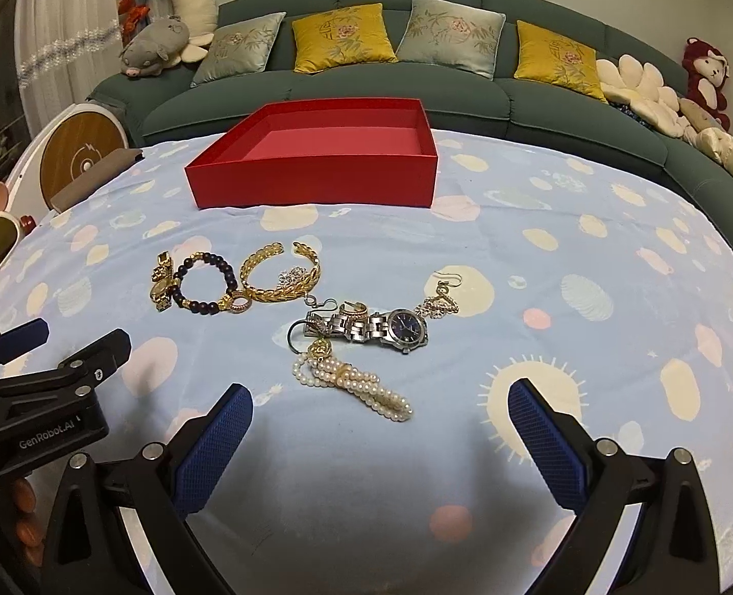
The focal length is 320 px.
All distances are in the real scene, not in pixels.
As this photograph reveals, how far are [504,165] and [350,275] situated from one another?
269 millimetres

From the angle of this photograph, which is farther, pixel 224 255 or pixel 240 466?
pixel 224 255

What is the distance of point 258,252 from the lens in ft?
0.775

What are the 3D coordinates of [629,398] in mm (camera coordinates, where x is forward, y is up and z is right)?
(137, -65, 163)

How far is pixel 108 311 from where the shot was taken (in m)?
0.199

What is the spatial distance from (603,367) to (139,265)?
0.377m

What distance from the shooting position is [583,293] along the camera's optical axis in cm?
19.7

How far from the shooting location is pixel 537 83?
0.854 m

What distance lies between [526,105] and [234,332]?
102.0 centimetres

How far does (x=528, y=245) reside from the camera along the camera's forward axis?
23.6 centimetres

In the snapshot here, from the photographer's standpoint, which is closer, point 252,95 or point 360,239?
point 360,239

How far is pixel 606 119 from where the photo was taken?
711mm

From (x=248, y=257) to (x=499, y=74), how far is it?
1.346 metres

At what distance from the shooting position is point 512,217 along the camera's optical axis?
262 millimetres

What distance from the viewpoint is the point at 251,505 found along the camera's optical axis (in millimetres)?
117

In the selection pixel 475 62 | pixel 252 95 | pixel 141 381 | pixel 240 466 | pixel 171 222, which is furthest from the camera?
pixel 475 62

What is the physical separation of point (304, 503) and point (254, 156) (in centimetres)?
39.9

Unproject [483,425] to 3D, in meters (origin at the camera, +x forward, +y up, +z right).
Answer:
(0.142, -0.065, 0.058)

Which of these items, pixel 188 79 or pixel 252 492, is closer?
pixel 252 492

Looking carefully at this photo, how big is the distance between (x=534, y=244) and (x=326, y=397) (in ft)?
0.672

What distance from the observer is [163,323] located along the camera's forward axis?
0.191 metres

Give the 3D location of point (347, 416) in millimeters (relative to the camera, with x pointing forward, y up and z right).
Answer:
(150, -60, -10)

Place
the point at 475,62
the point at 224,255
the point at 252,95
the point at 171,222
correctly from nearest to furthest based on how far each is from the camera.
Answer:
the point at 224,255 → the point at 171,222 → the point at 252,95 → the point at 475,62
